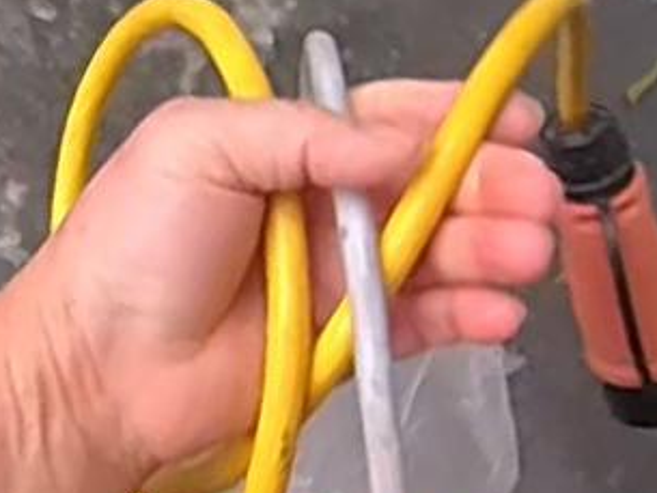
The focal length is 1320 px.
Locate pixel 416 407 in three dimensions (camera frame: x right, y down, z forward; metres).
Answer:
(0.038, 0.069, 0.558)

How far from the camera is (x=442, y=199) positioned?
1.025 feet

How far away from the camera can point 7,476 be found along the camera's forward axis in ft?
0.943

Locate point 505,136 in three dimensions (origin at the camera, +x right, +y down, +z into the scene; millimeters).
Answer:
(43, -27, 324)

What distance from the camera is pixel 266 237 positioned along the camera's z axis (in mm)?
312

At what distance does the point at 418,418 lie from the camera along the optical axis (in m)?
0.559

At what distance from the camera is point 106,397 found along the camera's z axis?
29.6 centimetres

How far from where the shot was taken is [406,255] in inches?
12.24

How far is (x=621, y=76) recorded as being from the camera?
1.651 metres

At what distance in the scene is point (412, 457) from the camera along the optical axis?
55.8 cm

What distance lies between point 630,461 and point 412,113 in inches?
43.22

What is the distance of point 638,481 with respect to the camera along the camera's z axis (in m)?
1.344

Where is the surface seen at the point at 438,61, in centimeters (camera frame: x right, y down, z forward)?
(14.3, -24.1, 171.6)
